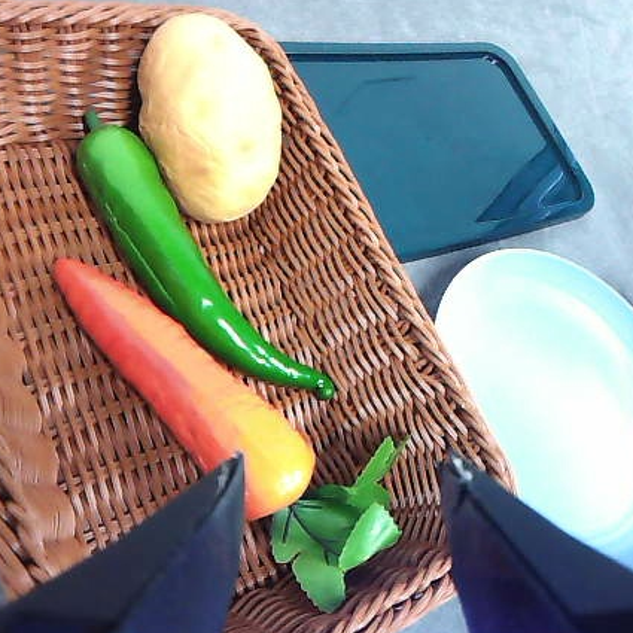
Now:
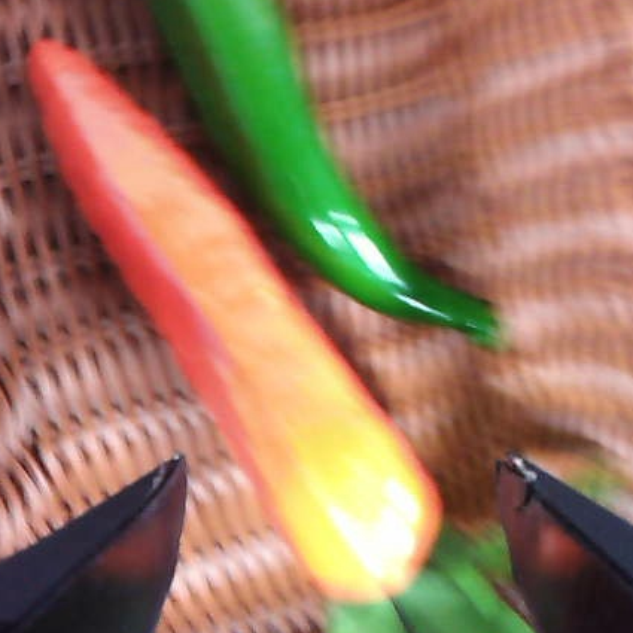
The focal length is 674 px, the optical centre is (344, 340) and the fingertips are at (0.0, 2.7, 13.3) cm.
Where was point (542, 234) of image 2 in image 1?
[347, 328]
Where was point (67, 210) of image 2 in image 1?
[77, 350]
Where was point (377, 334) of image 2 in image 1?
[268, 398]
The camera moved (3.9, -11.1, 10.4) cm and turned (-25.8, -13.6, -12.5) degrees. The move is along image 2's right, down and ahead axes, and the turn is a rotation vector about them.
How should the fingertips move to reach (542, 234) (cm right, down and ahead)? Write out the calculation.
Same point in image 1: (347, 328)
Lens distortion: small
With the camera's turn undone = (347, 328) rotated by (25.8, 13.6, 12.5) degrees = (562, 15)
Shift in y = 15 - 234 = -219 px
Pixels from centre = 15 - 340 = -325 px
Depth = (focal length * move down - pixels from centre * move ahead) / shift = (674 * (-11.1) - (-325) * 10.4) / (-219) = (-7481.4 - (-3380)) / (-219) = -4101.4 / (-219) = 18.7 cm
Right of the camera = (x - centre x) * depth / focal length = (542 - 344) * 18.7 / 674 = 5.5 cm
Down from the camera = (y - centre y) * depth / focal length = (234 - 340) * 18.7 / 674 = -2.9 cm
From the fingertips = (right, down, depth) - fingertips = (5.5, -2.9, 18.7) - (0.0, 2.7, 13.3) = (5.5, -5.6, 5.4) cm
Would closing now pinch that exact spot? no
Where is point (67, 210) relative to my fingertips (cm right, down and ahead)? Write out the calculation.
Same point in image 1: (77, 350)
Lens distortion: small
With the camera's turn undone = (77, 350) rotated by (25.8, 13.6, 12.5) degrees = (270, -9)
Shift in y = -9 - 210 = -219 px
Pixels from centre = -9 - 340 = -349 px
Depth = (focal length * move down - pixels from centre * move ahead) / shift = (674 * (-11.1) - (-349) * 10.4) / (-219) = (-7481.4 - (-3629.6)) / (-219) = -3851.8 / (-219) = 17.6 cm
Right of the camera = (x - centre x) * depth / focal length = (67 - 344) * 17.6 / 674 = -7.2 cm
Down from the camera = (y - centre y) * depth / focal length = (210 - 340) * 17.6 / 674 = -3.4 cm
From the fingertips = (right, down, depth) - fingertips = (-7.2, -3.4, 17.6) - (0.0, 2.7, 13.3) = (-7.2, -6.1, 4.3) cm
Would closing now pinch that exact spot? no
